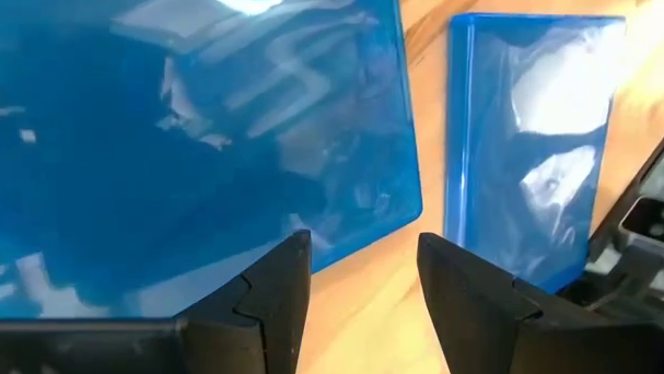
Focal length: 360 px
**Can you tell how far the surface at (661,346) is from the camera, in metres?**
Approx. 0.035 m.

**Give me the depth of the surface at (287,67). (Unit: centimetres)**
Approx. 12.4 cm.

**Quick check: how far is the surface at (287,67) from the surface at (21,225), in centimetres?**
Approx. 9.1 cm.

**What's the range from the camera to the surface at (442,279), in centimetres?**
Approx. 8.6 cm.

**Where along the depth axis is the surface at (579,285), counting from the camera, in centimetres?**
Approx. 25.7 cm.

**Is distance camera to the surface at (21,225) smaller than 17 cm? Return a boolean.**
True

